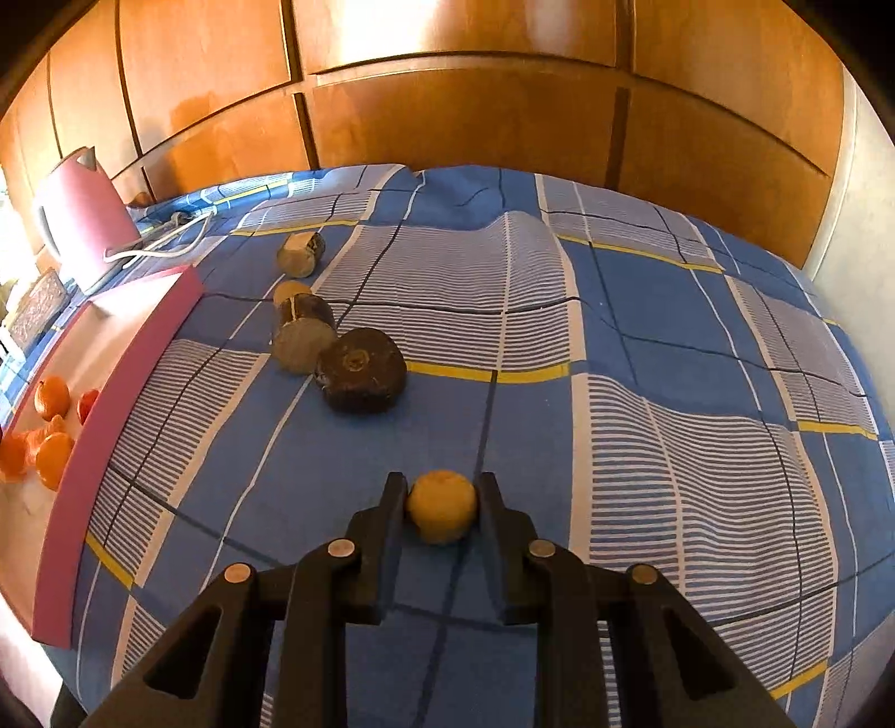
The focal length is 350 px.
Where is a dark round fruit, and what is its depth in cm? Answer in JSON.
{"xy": [362, 372], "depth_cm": 14.2}
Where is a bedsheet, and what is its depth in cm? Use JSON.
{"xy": [657, 390], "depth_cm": 15.1}
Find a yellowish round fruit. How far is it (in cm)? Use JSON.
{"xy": [442, 504], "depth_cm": 10.5}
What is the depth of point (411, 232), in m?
0.260
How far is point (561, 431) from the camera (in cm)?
13.5
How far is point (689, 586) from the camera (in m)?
0.081
